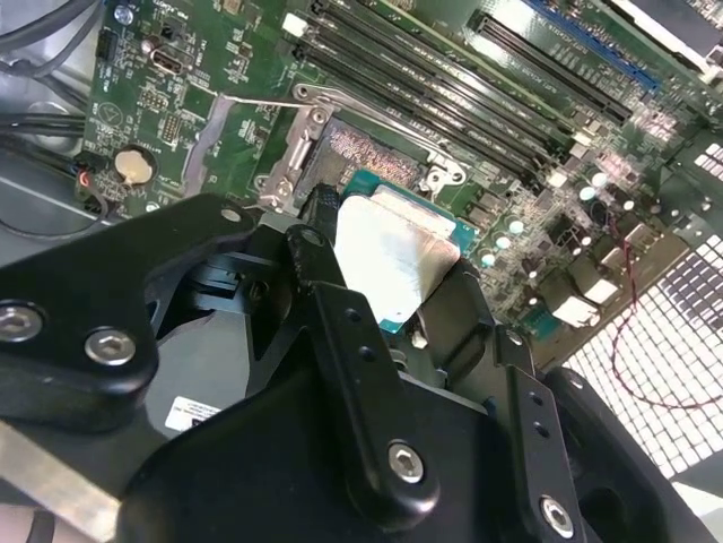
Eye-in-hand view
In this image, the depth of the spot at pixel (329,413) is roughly 2.8 inches.
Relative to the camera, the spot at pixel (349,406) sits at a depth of 2.6 inches.
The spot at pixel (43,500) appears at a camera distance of 2.1 inches.
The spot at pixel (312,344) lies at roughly 3.2 inches from the camera.
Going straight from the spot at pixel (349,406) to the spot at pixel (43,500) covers 1.6 inches.
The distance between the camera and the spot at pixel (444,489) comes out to 2.7 inches.
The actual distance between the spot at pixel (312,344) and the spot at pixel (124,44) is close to 8.1 inches.
